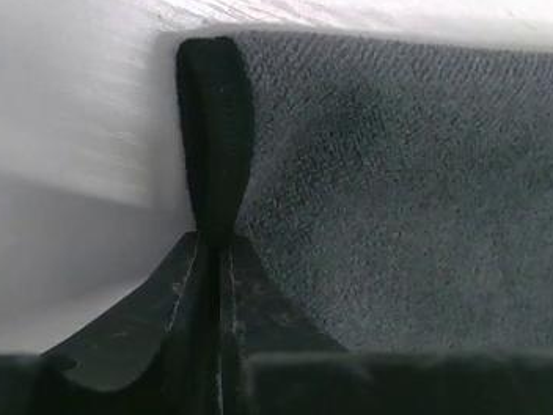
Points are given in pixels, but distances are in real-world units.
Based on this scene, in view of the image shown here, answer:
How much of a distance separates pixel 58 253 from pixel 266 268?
52mm

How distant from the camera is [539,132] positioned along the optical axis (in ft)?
0.60

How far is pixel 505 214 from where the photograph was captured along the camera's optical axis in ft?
0.63

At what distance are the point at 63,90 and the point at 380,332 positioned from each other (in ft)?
0.38

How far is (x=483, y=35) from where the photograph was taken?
16.7 cm

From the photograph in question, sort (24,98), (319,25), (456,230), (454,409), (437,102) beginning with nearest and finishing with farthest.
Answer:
(454,409) → (24,98) → (319,25) → (437,102) → (456,230)

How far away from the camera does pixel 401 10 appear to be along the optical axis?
15.2 centimetres

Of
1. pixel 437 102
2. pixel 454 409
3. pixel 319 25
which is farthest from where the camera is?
pixel 437 102

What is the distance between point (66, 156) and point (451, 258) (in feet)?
0.39

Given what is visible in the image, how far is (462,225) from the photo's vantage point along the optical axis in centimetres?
18.7

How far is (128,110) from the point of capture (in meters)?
0.13

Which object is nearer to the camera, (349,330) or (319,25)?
(319,25)

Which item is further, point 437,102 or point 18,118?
point 437,102

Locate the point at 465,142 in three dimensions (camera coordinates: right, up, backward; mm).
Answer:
(52, 18, -173)

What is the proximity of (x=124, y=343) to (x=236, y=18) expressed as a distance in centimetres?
7.9

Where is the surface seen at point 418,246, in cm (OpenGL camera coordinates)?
(4.1, -1.1, -18.1)

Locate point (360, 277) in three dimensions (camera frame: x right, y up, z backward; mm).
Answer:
(23, -19, -175)

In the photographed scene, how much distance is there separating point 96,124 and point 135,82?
0.040 feet

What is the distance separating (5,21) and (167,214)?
5.4 cm

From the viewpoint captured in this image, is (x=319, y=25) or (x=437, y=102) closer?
(x=319, y=25)

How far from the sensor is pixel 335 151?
156 millimetres

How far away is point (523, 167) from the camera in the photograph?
0.615 feet

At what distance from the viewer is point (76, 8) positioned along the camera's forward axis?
11.6cm
